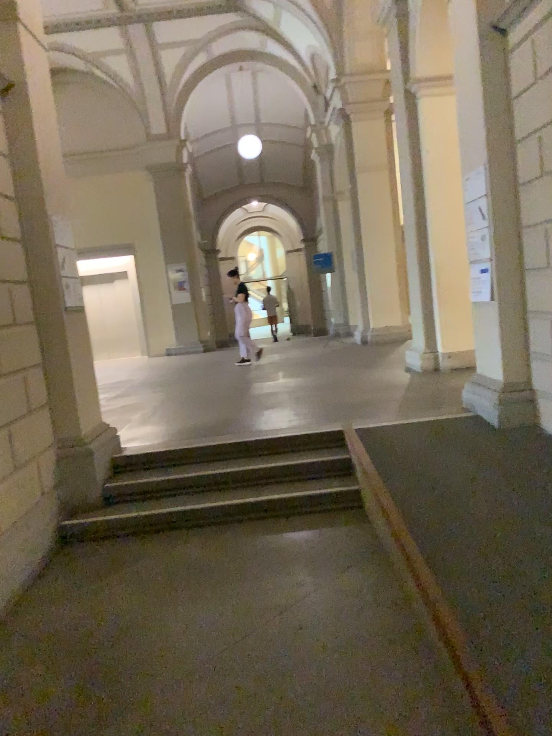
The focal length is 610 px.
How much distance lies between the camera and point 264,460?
4.66 m

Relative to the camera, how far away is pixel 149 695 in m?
2.37

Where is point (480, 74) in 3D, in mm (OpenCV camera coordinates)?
(1376, -1973, 4137)

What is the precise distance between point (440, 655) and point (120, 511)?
102 inches

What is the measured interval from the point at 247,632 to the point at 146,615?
56 cm

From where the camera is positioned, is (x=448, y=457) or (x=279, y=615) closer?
(x=279, y=615)

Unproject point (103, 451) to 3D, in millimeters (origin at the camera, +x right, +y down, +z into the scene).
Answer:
(-1321, 651, 4645)

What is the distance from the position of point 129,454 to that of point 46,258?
1.63m

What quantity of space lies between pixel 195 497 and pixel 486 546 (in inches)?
86.5

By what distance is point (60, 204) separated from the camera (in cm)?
448

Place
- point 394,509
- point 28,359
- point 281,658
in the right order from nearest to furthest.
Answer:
point 281,658
point 394,509
point 28,359

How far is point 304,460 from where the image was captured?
453cm

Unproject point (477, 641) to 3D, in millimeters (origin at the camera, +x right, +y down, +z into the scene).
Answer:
(717, 986, 2186)

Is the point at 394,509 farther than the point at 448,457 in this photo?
No

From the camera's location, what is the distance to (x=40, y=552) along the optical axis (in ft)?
12.1

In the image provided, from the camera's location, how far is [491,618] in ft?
7.56

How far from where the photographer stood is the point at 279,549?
11.7 ft

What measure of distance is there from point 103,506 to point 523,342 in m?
3.16

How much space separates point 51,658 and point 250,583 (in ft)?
3.28

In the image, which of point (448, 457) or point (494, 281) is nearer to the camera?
point (448, 457)

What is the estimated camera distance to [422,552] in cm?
282

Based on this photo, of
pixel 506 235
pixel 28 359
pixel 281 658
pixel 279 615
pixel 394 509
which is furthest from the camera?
pixel 506 235

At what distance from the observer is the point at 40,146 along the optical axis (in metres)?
4.30
